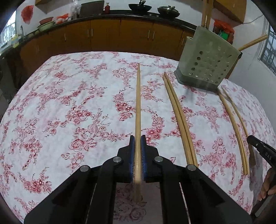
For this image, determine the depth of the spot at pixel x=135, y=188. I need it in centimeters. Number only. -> 9.1
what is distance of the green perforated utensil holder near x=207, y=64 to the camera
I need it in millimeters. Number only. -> 179
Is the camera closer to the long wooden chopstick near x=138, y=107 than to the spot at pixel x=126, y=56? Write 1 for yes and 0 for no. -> 1
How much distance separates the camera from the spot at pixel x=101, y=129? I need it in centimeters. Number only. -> 13.4
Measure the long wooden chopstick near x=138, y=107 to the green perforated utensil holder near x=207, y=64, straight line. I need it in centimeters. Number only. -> 18.2
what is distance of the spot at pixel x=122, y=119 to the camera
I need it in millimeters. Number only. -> 148
